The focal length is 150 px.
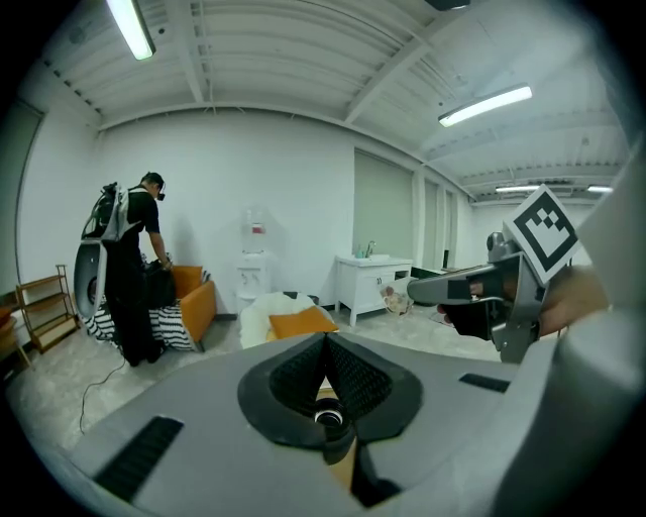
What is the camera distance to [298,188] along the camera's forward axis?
1.81 metres

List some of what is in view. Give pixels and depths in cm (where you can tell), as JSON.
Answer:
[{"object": "small ring", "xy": [325, 416]}, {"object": "backpack", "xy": [159, 287]}, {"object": "orange sofa", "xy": [193, 303], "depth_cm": 102.2}]

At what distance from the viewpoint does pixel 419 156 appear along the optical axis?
2356mm

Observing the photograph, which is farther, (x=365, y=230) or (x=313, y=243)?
(x=365, y=230)

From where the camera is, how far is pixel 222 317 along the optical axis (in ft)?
5.31

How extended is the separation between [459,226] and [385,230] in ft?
9.51

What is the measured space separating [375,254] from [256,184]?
2.00 metres

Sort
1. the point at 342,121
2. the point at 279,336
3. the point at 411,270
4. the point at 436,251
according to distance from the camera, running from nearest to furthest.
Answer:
1. the point at 279,336
2. the point at 342,121
3. the point at 411,270
4. the point at 436,251

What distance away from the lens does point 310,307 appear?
61.97 inches

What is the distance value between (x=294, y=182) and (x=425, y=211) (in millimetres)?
2983

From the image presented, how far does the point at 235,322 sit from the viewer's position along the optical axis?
161.4cm

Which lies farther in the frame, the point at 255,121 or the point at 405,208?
the point at 405,208

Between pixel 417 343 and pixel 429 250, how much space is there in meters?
2.63

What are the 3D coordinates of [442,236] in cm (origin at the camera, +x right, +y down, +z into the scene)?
(289.8, -48.9, 317.3)

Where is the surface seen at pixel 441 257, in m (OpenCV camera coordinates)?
(2.864, 0.030, 3.188)

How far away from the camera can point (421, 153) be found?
93.51 inches

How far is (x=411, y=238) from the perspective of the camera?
2870 millimetres

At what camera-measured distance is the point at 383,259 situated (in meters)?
2.26
